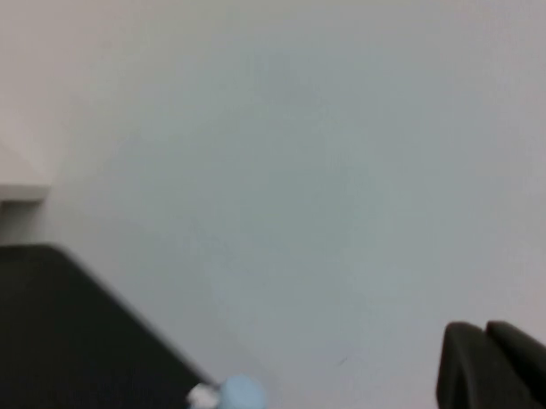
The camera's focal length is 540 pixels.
So how far away from us is the spot at pixel column 195, row 159 in this picture? About 780 mm.
Estimate depth: the spot at pixel column 293, row 190. About 708 mm.
What's the depth to the spot at pixel column 43, row 205? About 922 mm.
Find the depth of the spot at pixel column 77, row 281. About 849 mm.
depth from camera for the spot at pixel column 324, row 378 About 682 mm.
Which is more close to camera, the spot at pixel column 337, row 102 or the spot at pixel column 471, row 351? The spot at pixel column 471, row 351.
